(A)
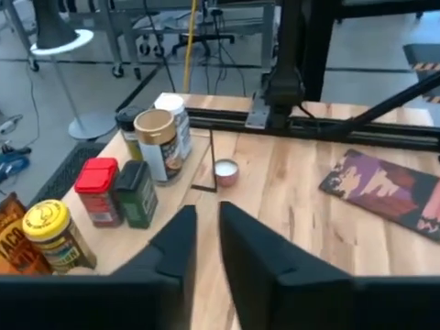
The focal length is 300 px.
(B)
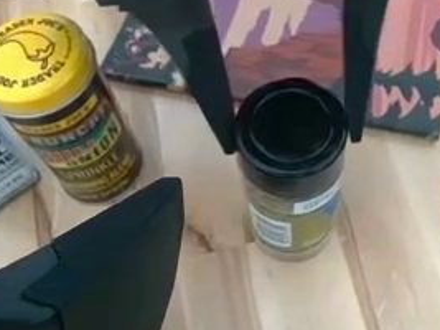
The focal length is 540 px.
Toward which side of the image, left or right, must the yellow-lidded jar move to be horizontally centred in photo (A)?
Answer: right
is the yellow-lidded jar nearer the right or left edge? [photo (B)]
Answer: left
